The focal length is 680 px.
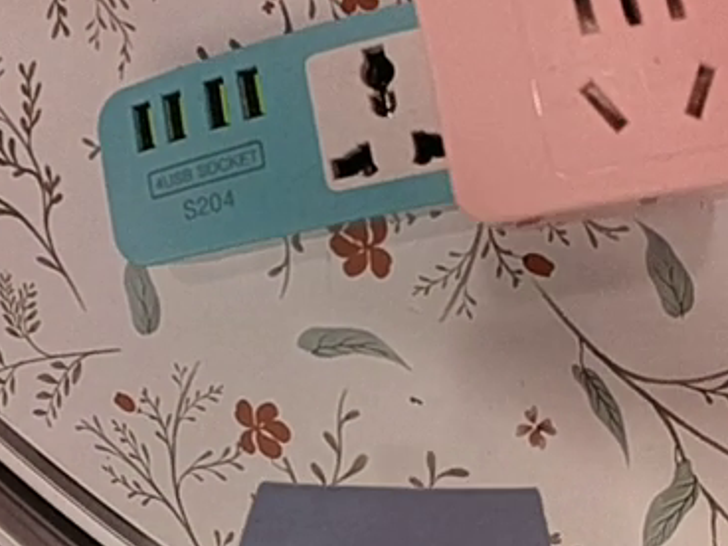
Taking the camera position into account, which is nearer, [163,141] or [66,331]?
[163,141]

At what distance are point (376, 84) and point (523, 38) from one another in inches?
2.74

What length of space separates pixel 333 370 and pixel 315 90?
0.079 metres

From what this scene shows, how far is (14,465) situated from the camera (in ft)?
0.749

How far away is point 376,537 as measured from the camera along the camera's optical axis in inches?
3.25

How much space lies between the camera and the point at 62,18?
208 mm

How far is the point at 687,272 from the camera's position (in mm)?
165

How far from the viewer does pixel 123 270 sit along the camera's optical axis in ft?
0.677

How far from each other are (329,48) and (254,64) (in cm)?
1.9

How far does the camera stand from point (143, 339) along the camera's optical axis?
0.676 ft

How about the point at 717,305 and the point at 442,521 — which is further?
the point at 717,305

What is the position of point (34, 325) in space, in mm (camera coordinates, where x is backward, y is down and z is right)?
(-217, 17, -116)

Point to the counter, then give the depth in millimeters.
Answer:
[345, 319], 189 millimeters

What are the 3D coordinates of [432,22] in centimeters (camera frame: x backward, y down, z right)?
(-9.0, -3.5, 0.9)

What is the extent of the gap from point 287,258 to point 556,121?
118mm

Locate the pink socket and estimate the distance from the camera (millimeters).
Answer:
(620,30), 83 millimeters

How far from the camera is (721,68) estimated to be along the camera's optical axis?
0.259 ft

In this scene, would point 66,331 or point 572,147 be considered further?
point 66,331

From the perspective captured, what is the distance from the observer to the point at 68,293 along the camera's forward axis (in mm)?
213
